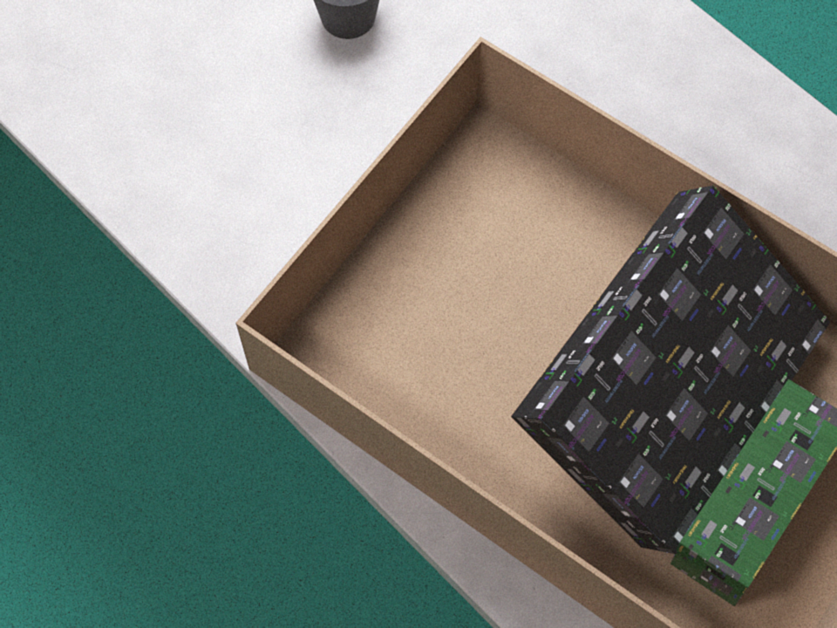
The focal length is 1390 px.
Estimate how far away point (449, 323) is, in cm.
143.2
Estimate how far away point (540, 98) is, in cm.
144.7
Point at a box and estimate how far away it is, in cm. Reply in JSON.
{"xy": [759, 494], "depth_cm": 128.4}
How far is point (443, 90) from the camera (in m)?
1.42
